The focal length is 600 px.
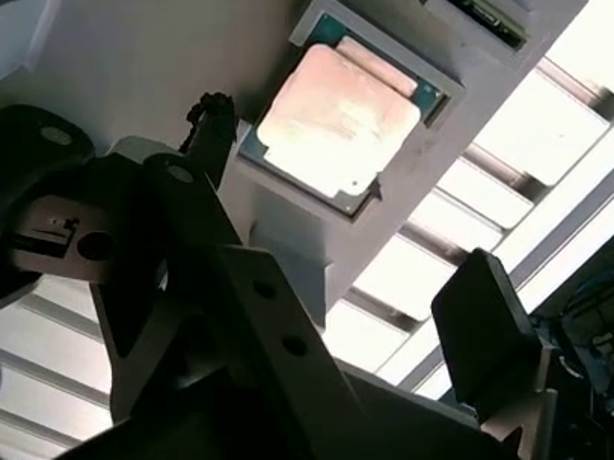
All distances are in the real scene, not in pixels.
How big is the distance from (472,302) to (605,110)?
0.116 meters

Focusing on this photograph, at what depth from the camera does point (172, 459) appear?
2.63 inches

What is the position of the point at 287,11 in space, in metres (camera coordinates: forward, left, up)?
(0.192, 0.006, 0.070)

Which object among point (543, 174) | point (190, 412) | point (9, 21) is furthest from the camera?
point (543, 174)

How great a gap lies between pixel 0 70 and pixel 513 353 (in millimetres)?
163

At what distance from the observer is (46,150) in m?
0.100

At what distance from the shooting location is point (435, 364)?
280mm

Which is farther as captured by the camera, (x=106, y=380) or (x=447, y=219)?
(x=106, y=380)

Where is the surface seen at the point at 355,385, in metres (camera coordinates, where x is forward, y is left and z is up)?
(0.088, -0.007, -0.023)

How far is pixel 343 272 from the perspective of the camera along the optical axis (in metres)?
0.244

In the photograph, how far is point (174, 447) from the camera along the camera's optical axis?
0.068 m

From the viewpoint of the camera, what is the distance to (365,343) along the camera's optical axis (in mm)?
273

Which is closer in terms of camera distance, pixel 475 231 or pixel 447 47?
pixel 447 47

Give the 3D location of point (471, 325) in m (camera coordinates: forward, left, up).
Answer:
(0.140, -0.039, -0.022)

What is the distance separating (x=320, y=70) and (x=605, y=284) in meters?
1.208

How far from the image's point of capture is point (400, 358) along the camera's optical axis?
0.910 ft

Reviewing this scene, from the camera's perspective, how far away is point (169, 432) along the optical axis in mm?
70

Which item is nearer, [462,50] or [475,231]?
[462,50]

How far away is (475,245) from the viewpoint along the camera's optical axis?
9.64 inches

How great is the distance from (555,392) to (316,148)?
0.116m

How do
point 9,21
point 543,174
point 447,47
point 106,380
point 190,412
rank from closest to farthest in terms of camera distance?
point 190,412, point 9,21, point 447,47, point 543,174, point 106,380

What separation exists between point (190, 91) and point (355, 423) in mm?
157

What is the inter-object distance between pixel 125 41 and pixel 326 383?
15.7 cm
